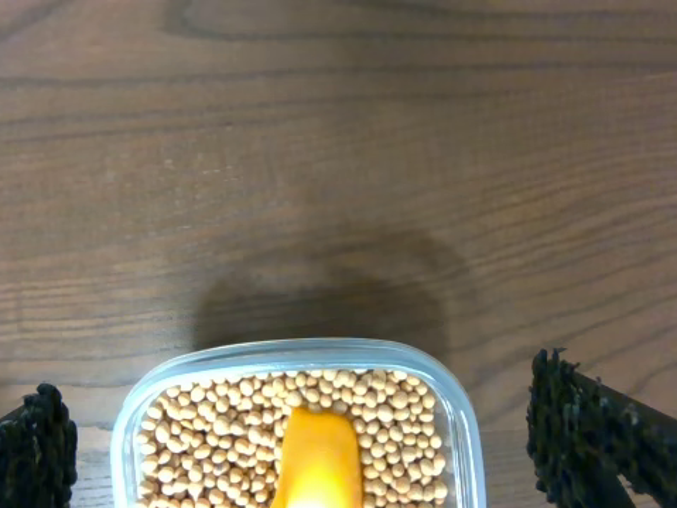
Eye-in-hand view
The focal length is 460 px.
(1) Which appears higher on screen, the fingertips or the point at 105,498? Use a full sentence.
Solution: The fingertips are higher in the 2D image.
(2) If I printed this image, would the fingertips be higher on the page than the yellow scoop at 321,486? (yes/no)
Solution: Yes.
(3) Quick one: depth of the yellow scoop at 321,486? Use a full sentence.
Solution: By my estimate, the yellow scoop at 321,486 is 19 cm from the camera.
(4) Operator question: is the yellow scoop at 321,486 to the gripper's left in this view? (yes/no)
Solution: No
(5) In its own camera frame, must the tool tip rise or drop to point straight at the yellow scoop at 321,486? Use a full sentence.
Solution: Seen from the hand camera, aiming at the yellow scoop at 321,486 calls for a shift down.
